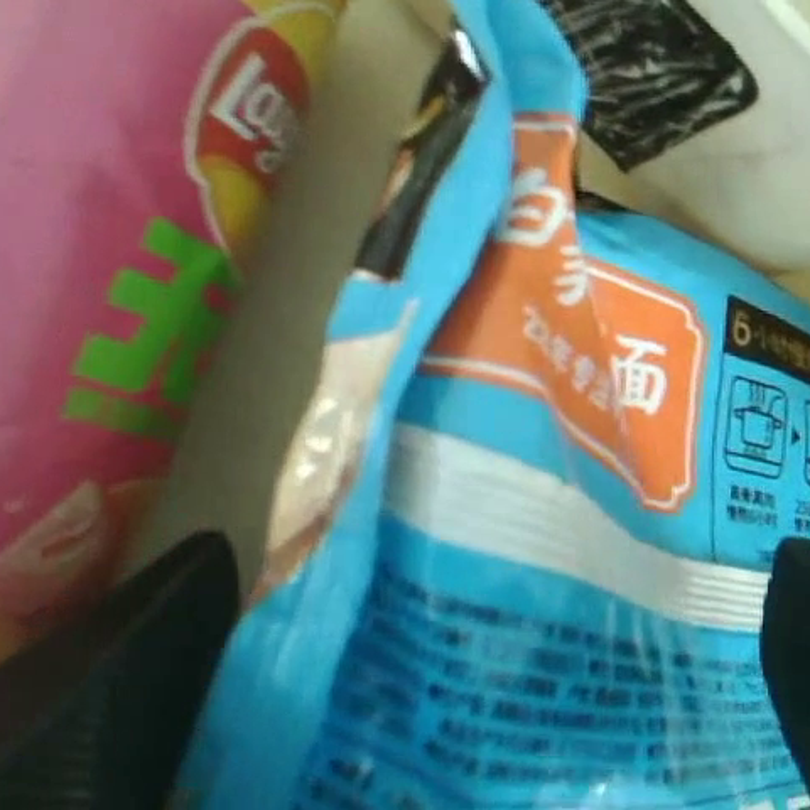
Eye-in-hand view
If you cut the photo vertically between the pink tube at 98,252 and the blue packet at 539,643, would the blue packet at 539,643 be on the left-hand piece?
A: yes
B: no
-> B
For a grab at the centre of this view, which way would the grab be too far relative to the pink tube at 98,252, left or right?
A: left
B: right
-> B
To move the blue packet at 539,643 farther from the frame's centre, would a right or left pan of the camera help?
A: left
B: right
-> A
